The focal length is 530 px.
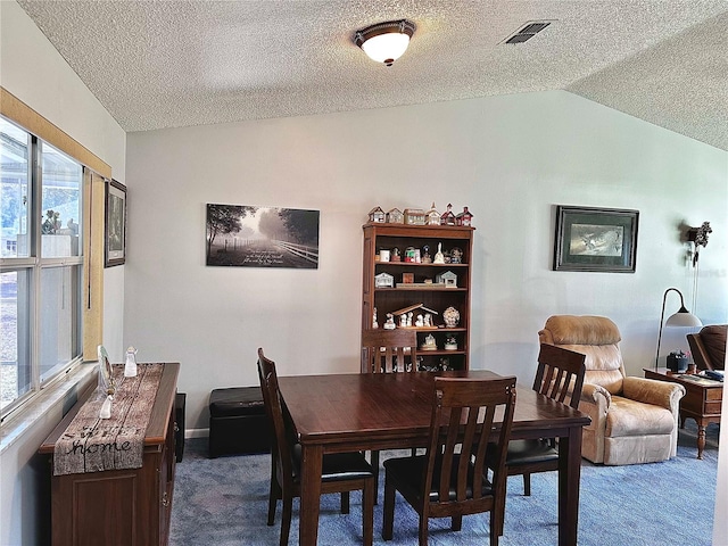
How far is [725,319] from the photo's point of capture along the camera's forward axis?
5586 mm

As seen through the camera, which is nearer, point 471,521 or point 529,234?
point 471,521

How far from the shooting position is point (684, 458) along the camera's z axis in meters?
4.13

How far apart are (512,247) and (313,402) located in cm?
294

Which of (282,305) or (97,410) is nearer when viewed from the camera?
(97,410)

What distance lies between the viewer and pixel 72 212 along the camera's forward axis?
2.73 metres

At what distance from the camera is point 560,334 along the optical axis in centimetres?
452

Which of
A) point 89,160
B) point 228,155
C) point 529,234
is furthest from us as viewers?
point 529,234

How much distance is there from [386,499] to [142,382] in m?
1.42

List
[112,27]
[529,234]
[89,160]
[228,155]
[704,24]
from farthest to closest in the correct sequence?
[529,234] → [228,155] → [704,24] → [89,160] → [112,27]

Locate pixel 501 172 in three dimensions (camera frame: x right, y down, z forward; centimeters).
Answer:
(127, -94, 493)

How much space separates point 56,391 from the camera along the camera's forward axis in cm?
236

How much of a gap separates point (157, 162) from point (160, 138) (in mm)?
186

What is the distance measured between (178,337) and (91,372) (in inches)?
55.0

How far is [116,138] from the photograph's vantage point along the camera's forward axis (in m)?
3.68

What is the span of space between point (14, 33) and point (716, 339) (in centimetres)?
566

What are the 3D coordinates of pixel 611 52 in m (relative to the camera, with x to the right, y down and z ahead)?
(1.75, -1.56, 3.76)

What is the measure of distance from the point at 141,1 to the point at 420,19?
1.36 metres

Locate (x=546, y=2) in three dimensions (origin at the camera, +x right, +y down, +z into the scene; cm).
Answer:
(94, -139, 273)

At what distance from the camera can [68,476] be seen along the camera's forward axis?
194 cm

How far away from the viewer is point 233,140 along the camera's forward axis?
14.0 ft

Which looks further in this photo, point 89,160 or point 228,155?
point 228,155

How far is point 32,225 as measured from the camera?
2.19 meters
